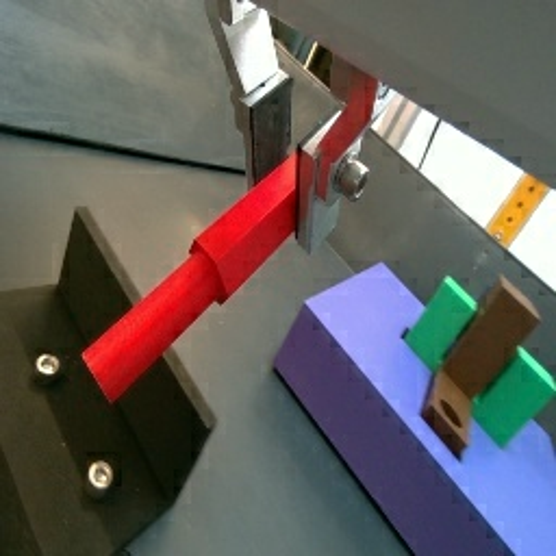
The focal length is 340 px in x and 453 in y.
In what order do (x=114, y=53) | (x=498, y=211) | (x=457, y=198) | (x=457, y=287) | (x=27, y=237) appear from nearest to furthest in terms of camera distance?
(x=27, y=237), (x=457, y=287), (x=114, y=53), (x=498, y=211), (x=457, y=198)

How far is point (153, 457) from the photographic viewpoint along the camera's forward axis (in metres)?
0.162

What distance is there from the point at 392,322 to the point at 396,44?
28.2 centimetres

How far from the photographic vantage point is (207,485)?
181mm

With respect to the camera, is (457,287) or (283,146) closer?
(283,146)

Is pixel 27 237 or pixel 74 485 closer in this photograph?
pixel 74 485

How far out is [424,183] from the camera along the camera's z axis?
0.493m

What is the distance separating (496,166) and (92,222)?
0.571m

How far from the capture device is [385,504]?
23.2 cm

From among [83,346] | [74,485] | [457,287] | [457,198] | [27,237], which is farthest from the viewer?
[457,198]

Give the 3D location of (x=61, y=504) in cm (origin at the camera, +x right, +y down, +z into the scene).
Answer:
(-8.4, 6.8, 13.4)

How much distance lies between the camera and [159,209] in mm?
334

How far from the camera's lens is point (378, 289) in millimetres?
362

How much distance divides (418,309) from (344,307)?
15.8cm

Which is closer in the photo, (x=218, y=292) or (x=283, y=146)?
(x=218, y=292)

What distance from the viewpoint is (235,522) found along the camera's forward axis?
17.6 centimetres

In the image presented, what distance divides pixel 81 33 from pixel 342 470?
380mm

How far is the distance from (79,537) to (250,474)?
0.094 m

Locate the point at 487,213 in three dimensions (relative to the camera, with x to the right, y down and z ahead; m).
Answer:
(0.333, -0.074, 0.518)

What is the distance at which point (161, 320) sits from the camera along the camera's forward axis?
0.103 m

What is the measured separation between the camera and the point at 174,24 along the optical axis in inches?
17.17

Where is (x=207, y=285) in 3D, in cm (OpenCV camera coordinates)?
(-2.1, 0.2, 11.1)

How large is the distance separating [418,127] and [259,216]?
1.833 feet
